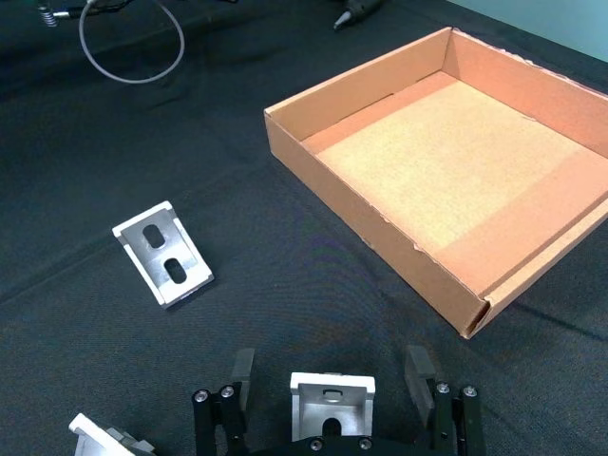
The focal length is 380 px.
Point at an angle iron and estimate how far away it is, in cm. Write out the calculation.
Location: (331, 403)
Opposite edges: (292, 407), (372, 407)
Size in pixels = 372 - 292 = 80 px
True size ≈ 3.7 cm
Distance from the camera = focal length × true size / size in pixels = 380 × 3.7 / 80 = 17.6 cm
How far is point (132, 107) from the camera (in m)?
0.354
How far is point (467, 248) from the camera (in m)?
0.239
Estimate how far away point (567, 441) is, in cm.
17.3
